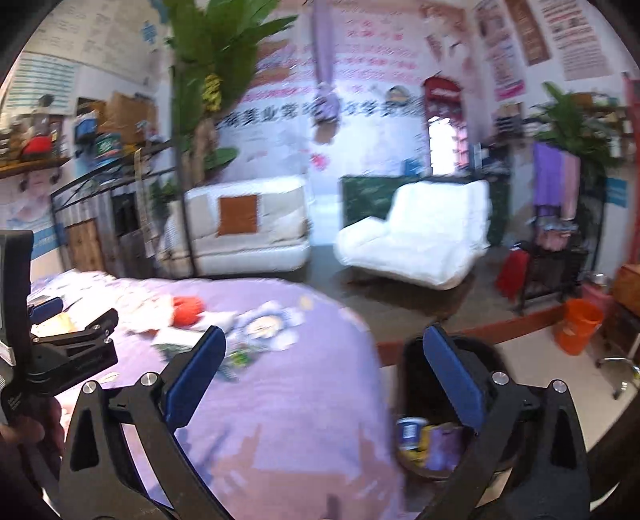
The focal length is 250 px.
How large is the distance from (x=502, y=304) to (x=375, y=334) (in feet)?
2.98

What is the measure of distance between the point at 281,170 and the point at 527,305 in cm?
260.3

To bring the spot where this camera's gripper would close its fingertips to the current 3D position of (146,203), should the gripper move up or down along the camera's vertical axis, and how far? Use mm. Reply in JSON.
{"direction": "up", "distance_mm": 288}

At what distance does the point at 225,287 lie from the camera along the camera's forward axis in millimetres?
570

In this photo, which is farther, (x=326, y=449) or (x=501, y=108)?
(x=501, y=108)

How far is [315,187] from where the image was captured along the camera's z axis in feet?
8.62

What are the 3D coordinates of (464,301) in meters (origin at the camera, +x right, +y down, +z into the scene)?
(0.899, 0.278, 1.379)

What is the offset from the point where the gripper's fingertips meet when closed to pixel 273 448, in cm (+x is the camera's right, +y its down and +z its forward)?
(-5.5, 16.5, 7.0)

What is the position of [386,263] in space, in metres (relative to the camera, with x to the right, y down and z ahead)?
(0.326, 0.031, 1.261)

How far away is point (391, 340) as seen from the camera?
1.13 metres

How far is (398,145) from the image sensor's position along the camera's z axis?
97.41 inches

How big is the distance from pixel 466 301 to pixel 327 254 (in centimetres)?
139.7

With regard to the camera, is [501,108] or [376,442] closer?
[376,442]

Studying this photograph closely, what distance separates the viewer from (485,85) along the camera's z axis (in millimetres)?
2080

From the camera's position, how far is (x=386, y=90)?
7.428 ft

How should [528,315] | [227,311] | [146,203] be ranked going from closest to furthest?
[227,311], [146,203], [528,315]

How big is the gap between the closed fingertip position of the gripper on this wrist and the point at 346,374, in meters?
0.22

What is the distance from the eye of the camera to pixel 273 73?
2176 millimetres

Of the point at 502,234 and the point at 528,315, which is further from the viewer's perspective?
the point at 502,234

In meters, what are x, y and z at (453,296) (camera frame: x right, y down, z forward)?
(0.843, 0.253, 1.444)

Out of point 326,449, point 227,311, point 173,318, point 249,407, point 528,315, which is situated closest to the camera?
point 326,449

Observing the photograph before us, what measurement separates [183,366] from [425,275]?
1.17m

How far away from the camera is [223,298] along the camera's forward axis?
0.53 m

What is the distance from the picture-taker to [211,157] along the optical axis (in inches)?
90.38

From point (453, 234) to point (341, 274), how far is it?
90.3 cm

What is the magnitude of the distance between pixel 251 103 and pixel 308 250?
1992 millimetres

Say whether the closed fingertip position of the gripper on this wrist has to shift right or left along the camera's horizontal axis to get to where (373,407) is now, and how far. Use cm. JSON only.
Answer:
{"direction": "right", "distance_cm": 5.9}
